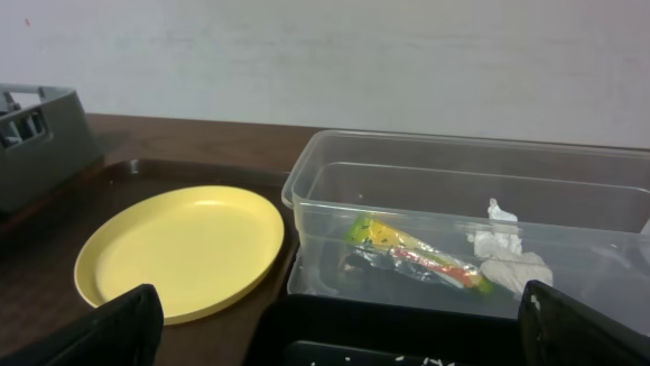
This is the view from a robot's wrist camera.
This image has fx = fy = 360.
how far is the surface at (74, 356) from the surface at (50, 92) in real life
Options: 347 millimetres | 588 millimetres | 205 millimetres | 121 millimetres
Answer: 588 millimetres
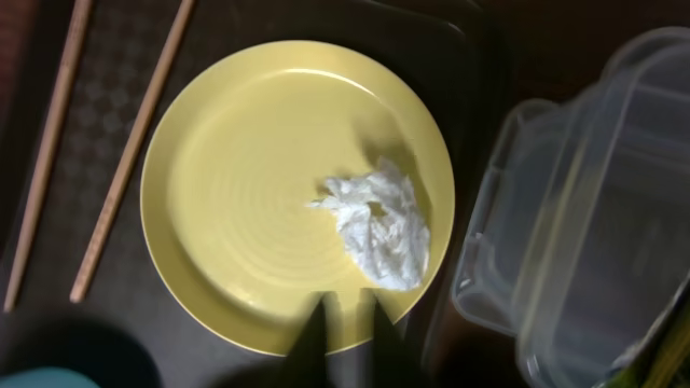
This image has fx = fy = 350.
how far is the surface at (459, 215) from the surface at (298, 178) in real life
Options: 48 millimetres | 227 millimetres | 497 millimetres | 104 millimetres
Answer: 104 millimetres
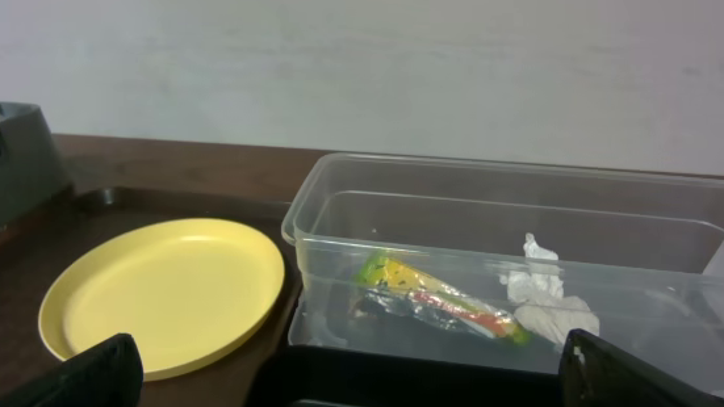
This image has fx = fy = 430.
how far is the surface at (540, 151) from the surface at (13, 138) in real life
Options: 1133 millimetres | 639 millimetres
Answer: 639 millimetres
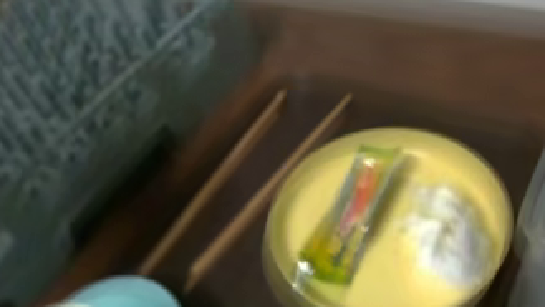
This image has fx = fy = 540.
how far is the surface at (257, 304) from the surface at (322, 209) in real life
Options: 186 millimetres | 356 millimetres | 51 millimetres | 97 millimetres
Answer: 97 millimetres
